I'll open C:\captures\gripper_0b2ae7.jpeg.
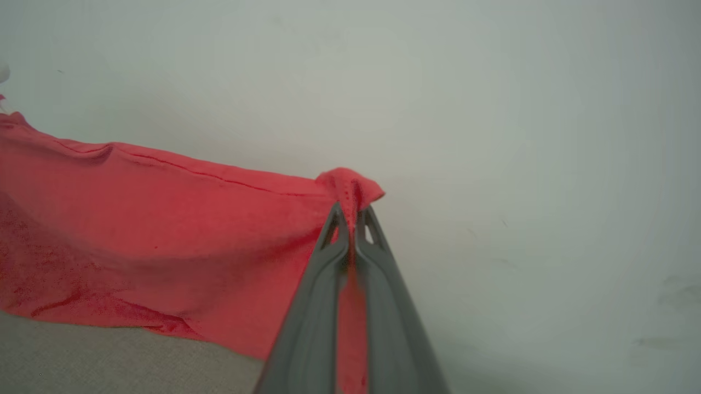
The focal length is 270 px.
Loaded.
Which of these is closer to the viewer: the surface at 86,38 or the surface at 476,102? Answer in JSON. {"result": "surface at 476,102"}
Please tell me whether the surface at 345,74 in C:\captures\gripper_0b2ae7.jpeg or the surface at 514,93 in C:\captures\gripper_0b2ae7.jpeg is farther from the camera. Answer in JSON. {"result": "surface at 345,74 in C:\\captures\\gripper_0b2ae7.jpeg"}
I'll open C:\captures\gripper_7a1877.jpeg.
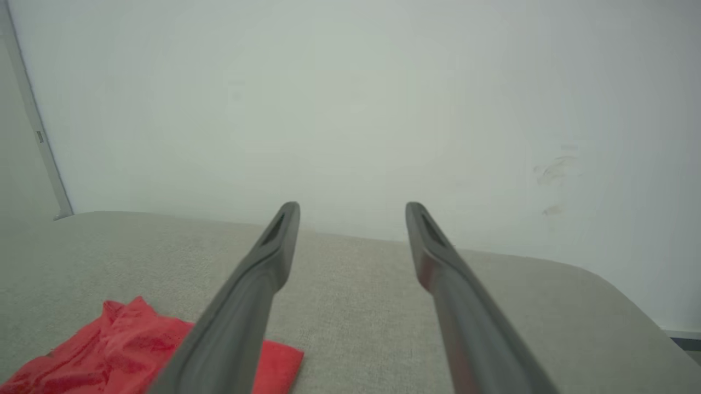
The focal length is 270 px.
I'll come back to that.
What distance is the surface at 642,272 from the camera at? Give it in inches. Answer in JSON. {"result_in": 23.6}
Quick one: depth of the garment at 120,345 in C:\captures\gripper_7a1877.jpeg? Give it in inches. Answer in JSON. {"result_in": 8.5}
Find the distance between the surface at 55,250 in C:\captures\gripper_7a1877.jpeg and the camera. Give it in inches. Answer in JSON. {"result_in": 17.0}
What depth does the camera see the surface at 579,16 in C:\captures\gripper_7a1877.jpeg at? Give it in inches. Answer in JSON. {"result_in": 19.2}
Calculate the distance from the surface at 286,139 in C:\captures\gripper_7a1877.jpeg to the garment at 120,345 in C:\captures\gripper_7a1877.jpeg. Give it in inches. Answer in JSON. {"result_in": 21.0}
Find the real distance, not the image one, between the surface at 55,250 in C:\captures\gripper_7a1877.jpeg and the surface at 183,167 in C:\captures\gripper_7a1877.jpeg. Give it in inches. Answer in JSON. {"result_in": 14.9}
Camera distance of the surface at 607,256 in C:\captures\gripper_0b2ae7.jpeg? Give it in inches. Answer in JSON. {"result_in": 10.7}
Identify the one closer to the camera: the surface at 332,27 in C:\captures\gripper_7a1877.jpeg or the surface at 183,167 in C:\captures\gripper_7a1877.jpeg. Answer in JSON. {"result": "surface at 332,27 in C:\\captures\\gripper_7a1877.jpeg"}
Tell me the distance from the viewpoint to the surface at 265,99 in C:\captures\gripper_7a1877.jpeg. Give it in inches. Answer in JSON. {"result_in": 26.0}
